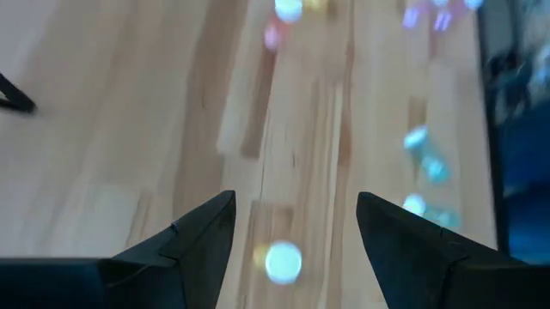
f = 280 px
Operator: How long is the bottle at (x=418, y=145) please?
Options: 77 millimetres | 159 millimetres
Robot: 77 millimetres
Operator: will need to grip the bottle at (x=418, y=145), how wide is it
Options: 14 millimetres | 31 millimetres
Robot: 31 millimetres
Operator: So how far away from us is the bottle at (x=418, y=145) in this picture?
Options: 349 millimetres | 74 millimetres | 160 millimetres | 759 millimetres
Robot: 349 millimetres
